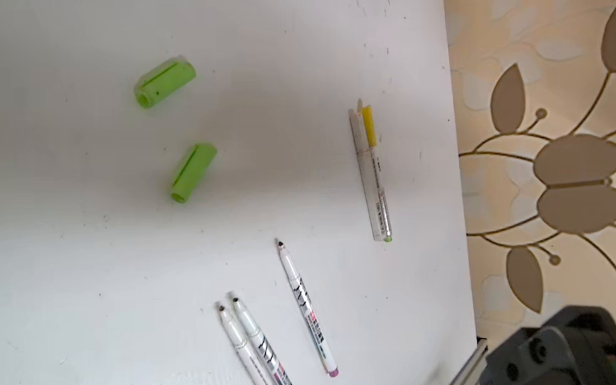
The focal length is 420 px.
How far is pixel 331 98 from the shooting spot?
16.02 inches

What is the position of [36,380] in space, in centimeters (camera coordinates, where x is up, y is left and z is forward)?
(-8.0, 12.3, 19.2)

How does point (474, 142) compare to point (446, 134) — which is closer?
point (446, 134)

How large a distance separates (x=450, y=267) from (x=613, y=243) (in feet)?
0.838

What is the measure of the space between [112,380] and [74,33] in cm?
16.9

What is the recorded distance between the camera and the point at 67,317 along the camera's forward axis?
0.206 metres

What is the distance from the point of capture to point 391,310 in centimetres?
46.9

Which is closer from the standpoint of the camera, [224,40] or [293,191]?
[224,40]

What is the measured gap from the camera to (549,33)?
673mm

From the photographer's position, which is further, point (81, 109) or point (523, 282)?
point (523, 282)

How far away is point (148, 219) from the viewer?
24.3 centimetres

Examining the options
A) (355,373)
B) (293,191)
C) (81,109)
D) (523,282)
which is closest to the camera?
(81,109)

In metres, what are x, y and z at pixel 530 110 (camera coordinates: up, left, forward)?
(0.126, -0.369, 0.693)

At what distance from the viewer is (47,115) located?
20.7 cm

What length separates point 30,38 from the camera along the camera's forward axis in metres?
0.204

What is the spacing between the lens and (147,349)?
0.236 metres

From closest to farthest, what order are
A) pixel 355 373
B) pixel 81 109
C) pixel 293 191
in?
pixel 81 109, pixel 293 191, pixel 355 373

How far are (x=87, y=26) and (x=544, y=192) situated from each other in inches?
27.03

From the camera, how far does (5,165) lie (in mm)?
191

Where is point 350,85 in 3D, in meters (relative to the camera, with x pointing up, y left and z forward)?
(0.102, -0.044, 0.436)

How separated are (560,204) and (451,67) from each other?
287mm

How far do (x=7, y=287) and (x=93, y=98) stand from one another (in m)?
0.095

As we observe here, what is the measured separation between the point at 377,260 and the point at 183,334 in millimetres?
249
